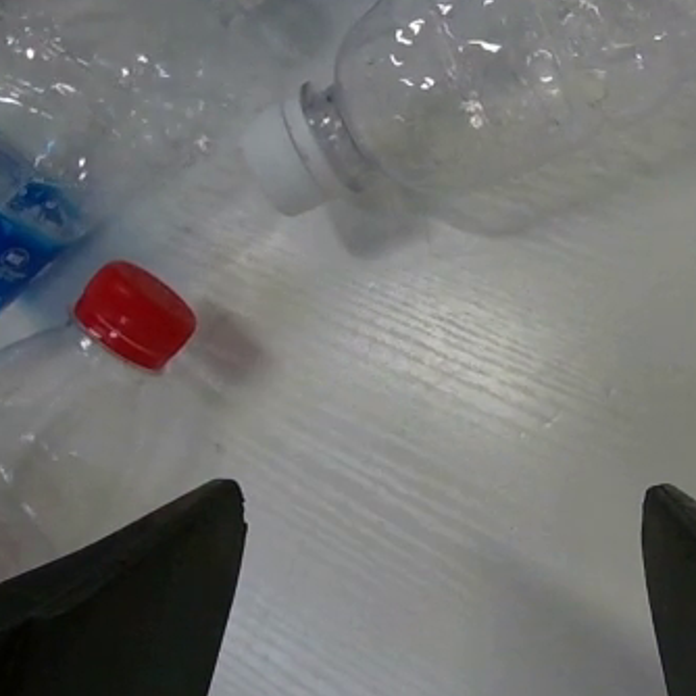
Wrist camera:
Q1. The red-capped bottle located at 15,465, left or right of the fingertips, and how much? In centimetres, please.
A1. left 15.5 centimetres

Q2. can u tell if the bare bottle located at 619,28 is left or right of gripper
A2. right

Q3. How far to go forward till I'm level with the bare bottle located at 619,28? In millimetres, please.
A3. 160 millimetres

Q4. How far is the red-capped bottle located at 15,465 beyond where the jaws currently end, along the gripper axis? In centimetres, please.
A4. 8.3 centimetres

